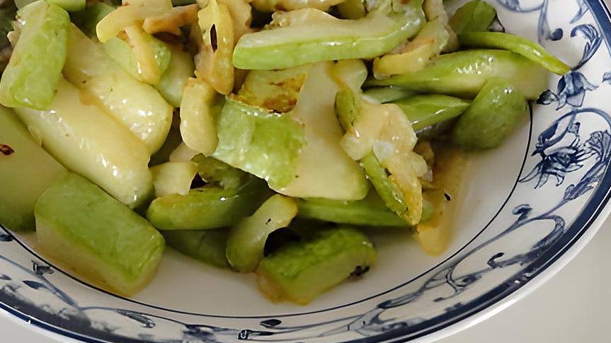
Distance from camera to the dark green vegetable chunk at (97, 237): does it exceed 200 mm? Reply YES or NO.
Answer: YES
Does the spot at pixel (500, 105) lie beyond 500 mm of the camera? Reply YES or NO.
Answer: NO
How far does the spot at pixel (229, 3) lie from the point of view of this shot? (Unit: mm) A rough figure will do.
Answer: 396
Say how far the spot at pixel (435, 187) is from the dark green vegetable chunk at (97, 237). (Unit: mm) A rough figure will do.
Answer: 116
